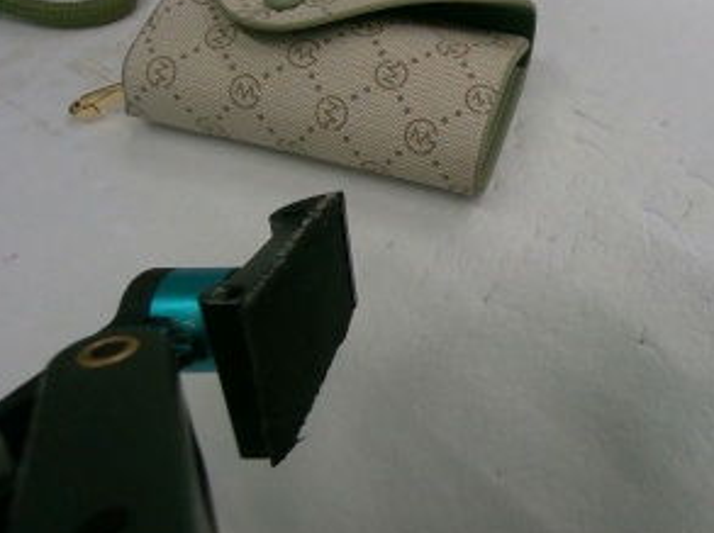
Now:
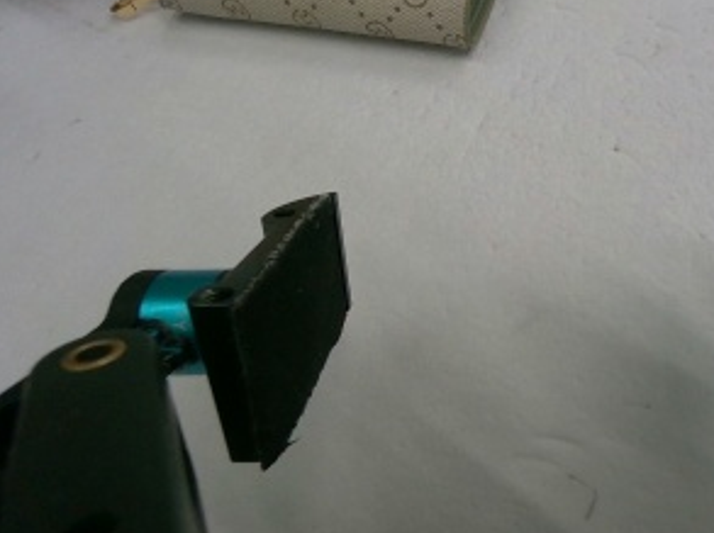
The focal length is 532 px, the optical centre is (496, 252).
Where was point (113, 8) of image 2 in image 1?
[72, 108]
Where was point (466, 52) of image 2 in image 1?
[474, 198]
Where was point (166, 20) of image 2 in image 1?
[133, 127]
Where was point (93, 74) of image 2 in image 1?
[40, 193]
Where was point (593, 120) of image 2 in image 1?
[616, 300]
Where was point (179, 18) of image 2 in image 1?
[147, 126]
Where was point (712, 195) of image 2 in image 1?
out of view
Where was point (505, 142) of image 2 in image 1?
[515, 325]
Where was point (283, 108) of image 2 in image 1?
hidden
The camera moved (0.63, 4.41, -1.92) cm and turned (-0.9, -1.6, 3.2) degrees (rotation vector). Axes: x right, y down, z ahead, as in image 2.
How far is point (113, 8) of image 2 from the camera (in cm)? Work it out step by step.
Same point in image 1: (72, 108)
Lens distortion: small
Without the rotation = (72, 108) rotated by (0.9, 1.6, -3.2) degrees = (87, 125)
Parallax in y = 125 − 8 = 117 px
Pixels from centre = 125 − 252 = -127 px
Depth = (focal length × move down − pixels from centre × move ahead) / parallax = (532 × 4.41 − (-127) × (-1.92)) / 117 = (2346.12 − 243.84) / 117 = 2102.28 / 117 = 18.0 cm
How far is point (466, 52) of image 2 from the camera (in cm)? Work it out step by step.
Same point in image 1: (474, 198)
Lens distortion: small
Without the rotation = (474, 198) rotated by (0.9, 1.6, -3.2) degrees = (486, 190)
Parallax in y = 190 − 52 = 138 px
Pixels from centre = 190 − 252 = -62 px
Depth = (focal length × move down − pixels from centre × move ahead) / parallax = (532 × 4.41 − (-62) × (-1.92)) / 138 = (2346.12 − 119.04) / 138 = 2227.08 / 138 = 16.1 cm
